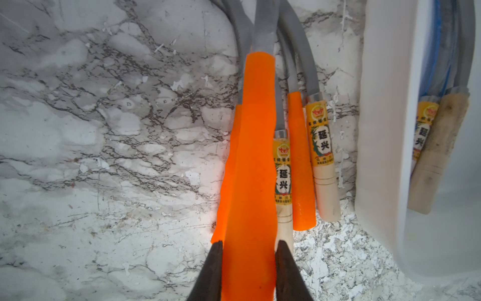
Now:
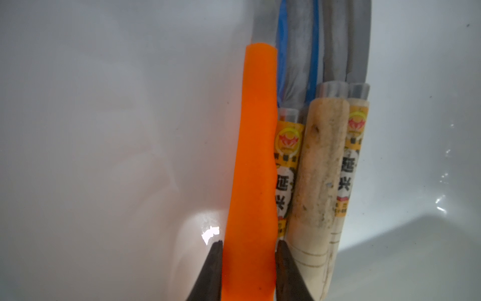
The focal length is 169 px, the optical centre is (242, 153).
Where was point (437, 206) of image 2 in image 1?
out of view
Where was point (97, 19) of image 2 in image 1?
[354, 36]
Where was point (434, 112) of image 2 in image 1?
out of view
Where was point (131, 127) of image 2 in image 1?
[349, 89]
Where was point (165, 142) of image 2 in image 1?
[360, 100]
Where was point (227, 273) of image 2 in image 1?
on the gripper
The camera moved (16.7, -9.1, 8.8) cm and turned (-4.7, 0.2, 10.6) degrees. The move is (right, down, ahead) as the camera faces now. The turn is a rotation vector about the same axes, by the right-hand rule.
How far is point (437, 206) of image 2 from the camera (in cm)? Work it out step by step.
In image 1: out of view, so can't triangulate
Depth ≈ 14.5 cm
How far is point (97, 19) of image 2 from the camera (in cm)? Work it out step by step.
In image 1: (354, 36)
Lens distortion: small, but non-square pixels can throw off triangulation
Depth ≈ 8.4 cm
